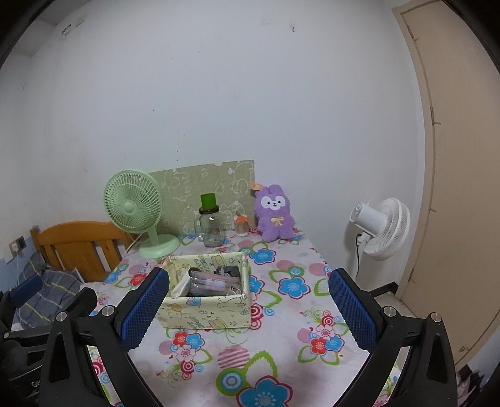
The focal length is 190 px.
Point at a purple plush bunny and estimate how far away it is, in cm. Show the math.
Position in the image: (271, 208)
Opposite edges: (257, 216), (289, 210)
Size in pixels = √((289 − 257)² + (216 − 210)²) = 33 px
True size ≈ 12.1 cm
Distance from the camera = focal length × true size / size in pixels = 190 × 12.1 / 33 = 69.7 cm
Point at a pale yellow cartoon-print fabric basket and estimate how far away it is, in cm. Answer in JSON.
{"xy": [230, 311], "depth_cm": 31.7}
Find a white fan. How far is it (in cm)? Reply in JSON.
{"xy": [384, 225], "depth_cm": 66.0}
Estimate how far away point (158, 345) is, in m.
0.289
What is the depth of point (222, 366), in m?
0.256
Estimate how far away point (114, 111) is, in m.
0.591
